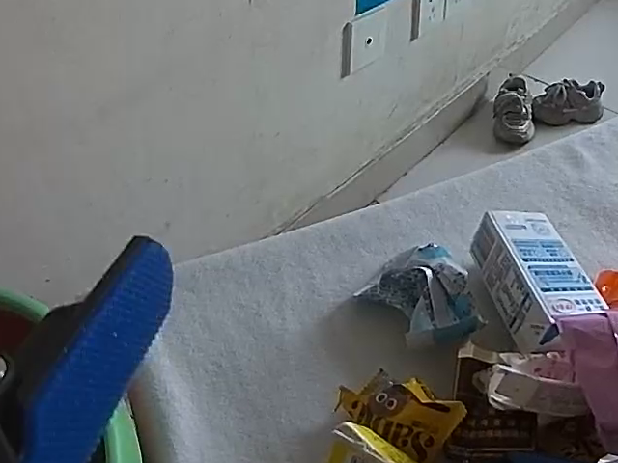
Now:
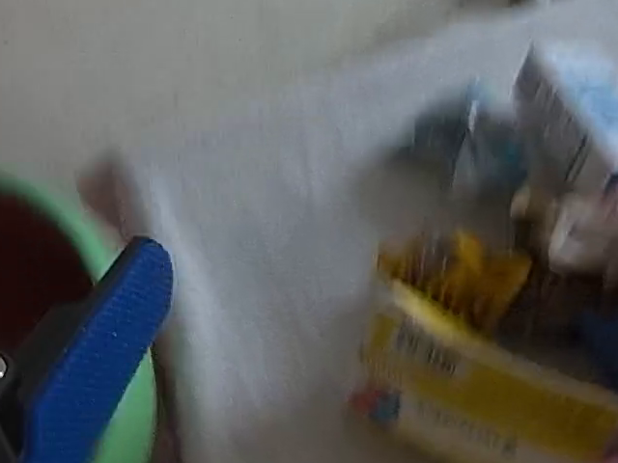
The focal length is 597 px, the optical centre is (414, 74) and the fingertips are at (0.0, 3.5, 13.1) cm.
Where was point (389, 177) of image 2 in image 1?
[355, 321]
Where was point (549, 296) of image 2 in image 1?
[485, 435]
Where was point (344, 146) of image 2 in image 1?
[316, 293]
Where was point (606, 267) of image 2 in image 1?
[537, 409]
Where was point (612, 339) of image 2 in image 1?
out of view
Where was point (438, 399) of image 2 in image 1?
out of view
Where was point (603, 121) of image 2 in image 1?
[544, 281]
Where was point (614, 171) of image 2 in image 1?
[549, 326]
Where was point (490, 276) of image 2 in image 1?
[433, 414]
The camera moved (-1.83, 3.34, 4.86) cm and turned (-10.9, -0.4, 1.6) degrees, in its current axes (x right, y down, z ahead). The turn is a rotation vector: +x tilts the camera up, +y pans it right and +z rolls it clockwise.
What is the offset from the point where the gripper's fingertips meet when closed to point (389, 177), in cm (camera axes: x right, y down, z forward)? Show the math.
Match in image 1: (355, 321)
Lens distortion: too large to triangulate
Depth ≈ 34.5 cm
Right of the camera ≈ -1.5 cm
Down from the camera ≈ 6.1 cm
Offset = (right, down, depth) - fingertips = (-1.5, 6.1, 34.5) - (0.0, 3.5, 13.1) = (-1.5, 2.6, 21.4) cm
Between the fingers? no
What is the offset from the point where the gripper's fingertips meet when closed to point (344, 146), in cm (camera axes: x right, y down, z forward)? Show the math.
Match in image 1: (316, 293)
Lens distortion: too large to triangulate
Depth ≈ 36.1 cm
Right of the camera = (x - centre x) * depth / focal length = (344 - 414) * 36.1 / 597 = -4.2 cm
Down from the camera = (y - centre y) * depth / focal length = (146 - 74) * 36.1 / 597 = 4.4 cm
Offset = (right, down, depth) - fingertips = (-4.2, 4.4, 36.1) - (0.0, 3.5, 13.1) = (-4.2, 0.9, 23.0) cm
Between the fingers? no
